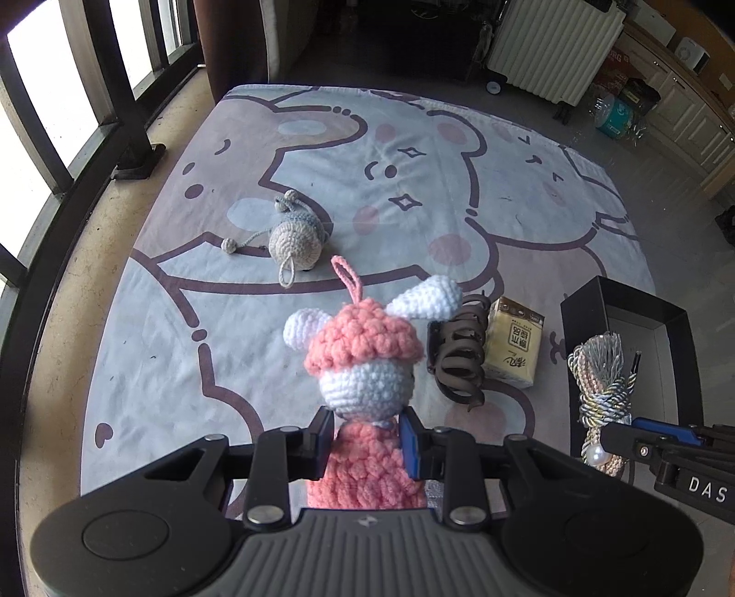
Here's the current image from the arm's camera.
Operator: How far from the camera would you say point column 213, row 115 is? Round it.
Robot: Roughly 0.32 m
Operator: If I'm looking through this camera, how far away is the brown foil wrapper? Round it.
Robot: I don't see any brown foil wrapper in this image.
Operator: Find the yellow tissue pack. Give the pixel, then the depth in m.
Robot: column 515, row 340, 0.32 m
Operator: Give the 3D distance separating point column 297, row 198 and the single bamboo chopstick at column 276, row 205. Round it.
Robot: There isn't a single bamboo chopstick in this view.
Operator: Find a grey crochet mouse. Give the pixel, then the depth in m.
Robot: column 294, row 234, 0.26 m
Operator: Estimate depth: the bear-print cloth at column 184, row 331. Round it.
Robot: Roughly 0.26 m
